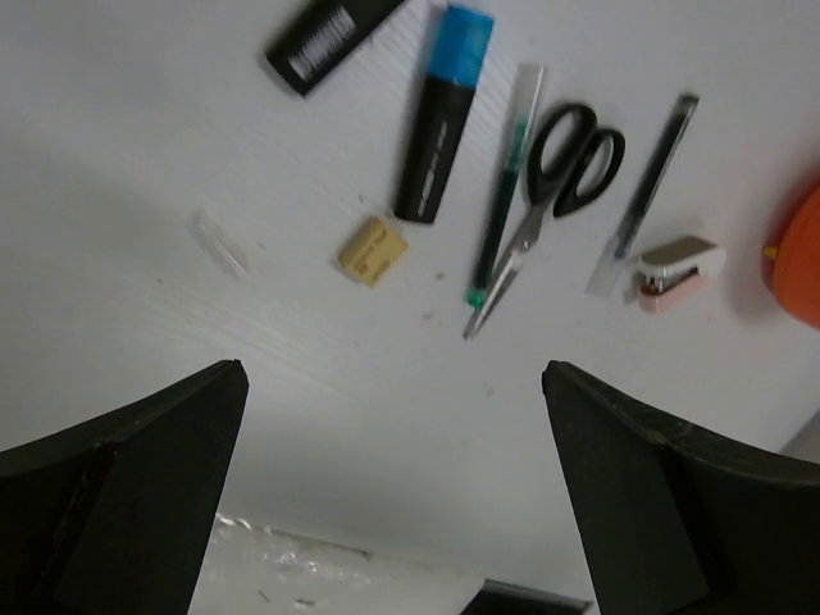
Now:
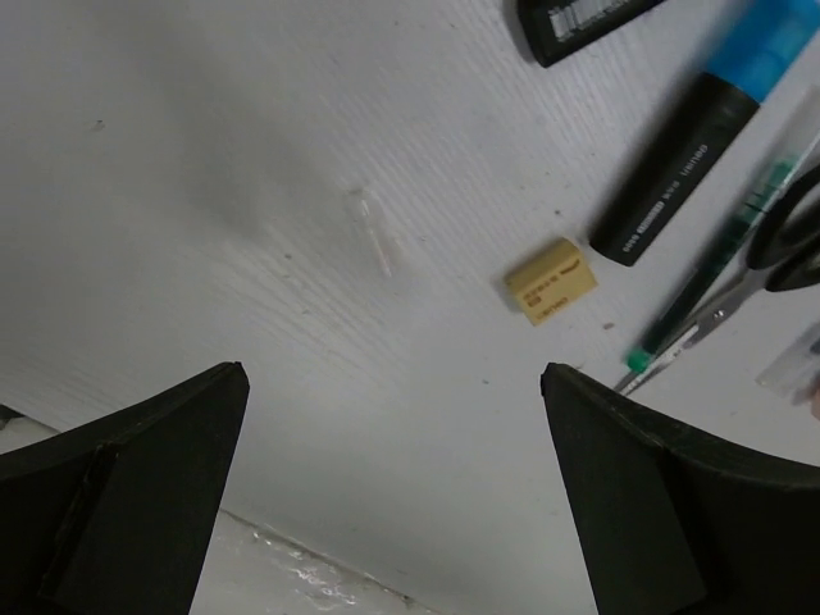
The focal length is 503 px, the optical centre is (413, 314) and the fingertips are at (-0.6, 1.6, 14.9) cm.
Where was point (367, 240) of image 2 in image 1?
[216, 253]
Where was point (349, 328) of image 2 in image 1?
[227, 326]
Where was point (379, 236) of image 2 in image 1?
[225, 247]
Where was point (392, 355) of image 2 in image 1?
[270, 340]
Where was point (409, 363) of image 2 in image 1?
[287, 343]
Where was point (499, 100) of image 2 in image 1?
[282, 130]
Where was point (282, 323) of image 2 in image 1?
[171, 334]
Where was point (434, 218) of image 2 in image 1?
[265, 225]
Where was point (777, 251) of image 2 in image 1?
[546, 187]
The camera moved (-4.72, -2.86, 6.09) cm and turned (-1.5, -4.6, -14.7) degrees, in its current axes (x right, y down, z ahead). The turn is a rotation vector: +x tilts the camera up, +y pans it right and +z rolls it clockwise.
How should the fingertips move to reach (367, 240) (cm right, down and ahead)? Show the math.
In image 1: (216, 253)
Lens distortion: small
With the camera's turn undone = (216, 253) rotated by (1.5, 4.6, 14.7) degrees = (283, 200)
Parallax in x = 283 - 367 = -84 px
Pixels from centre = 283 - 413 = -130 px
Depth = (focal length * move right - pixels from centre * move ahead) / parallax = (503 * (-4.72) - (-130) * 6.09) / (-84) = (-2374.16 - (-791.7)) / (-84) = -1582.46 / (-84) = 18.8 cm
Right of the camera = (x - centre x) * depth / focal length = (367 - 413) * 18.8 / 503 = -1.7 cm
Down from the camera = (y - centre y) * depth / focal length = (240 - 314) * 18.8 / 503 = -2.8 cm
From the fingertips = (right, down, depth) - fingertips = (-1.7, -2.8, 18.8) - (-0.6, 1.6, 14.9) = (-1.1, -4.4, 3.9) cm
Between the fingers? no
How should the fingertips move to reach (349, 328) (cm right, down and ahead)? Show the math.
In image 1: (227, 326)
Lens distortion: small
With the camera's turn undone = (227, 326) rotated by (1.5, 4.6, 14.7) degrees = (276, 271)
Parallax in x = 276 - 349 = -73 px
Pixels from centre = 276 - 413 = -137 px
Depth = (focal length * move right - pixels from centre * move ahead) / parallax = (503 * (-4.72) - (-137) * 6.09) / (-73) = (-2374.16 - (-834.33)) / (-73) = -1539.83 / (-73) = 21.1 cm
Right of the camera = (x - centre x) * depth / focal length = (349 - 413) * 21.1 / 503 = -2.7 cm
Down from the camera = (y - centre y) * depth / focal length = (328 - 314) * 21.1 / 503 = 0.6 cm
From the fingertips = (right, down, depth) - fingertips = (-2.7, 0.6, 21.1) - (-0.6, 1.6, 14.9) = (-2.1, -1.0, 6.2) cm
Between the fingers? no
